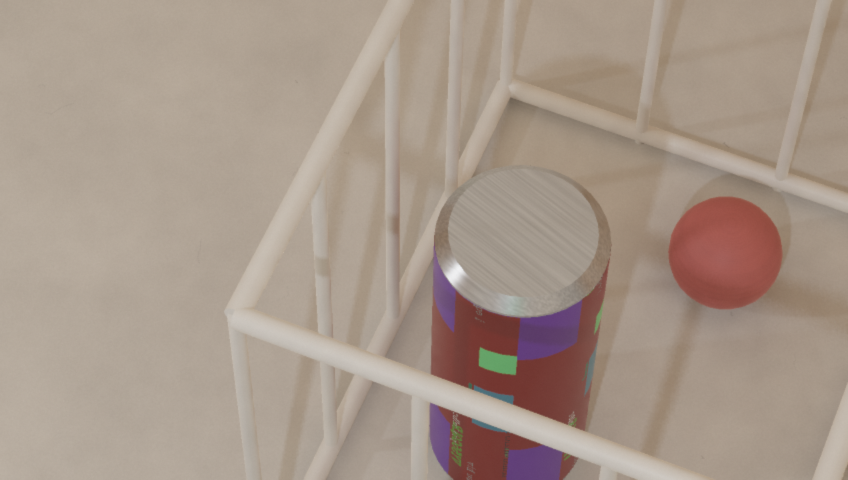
Find which of the ball at 725,252 and the can at 516,315 lies farther from the camera.
Answer: The ball
Which of the two, the point at 793,155 or the point at 566,358, is further from the camera?
Answer: The point at 793,155
Which one is more distant from the lens: the point at 475,248 or the point at 422,359?
Answer: The point at 422,359
How far back from the lens is the point at 788,179?
Answer: Around 885mm
Depth of the point at 587,194 from the viewer?
Answer: Around 734mm
What's the depth to the point at 672,91?
Answer: Around 915mm
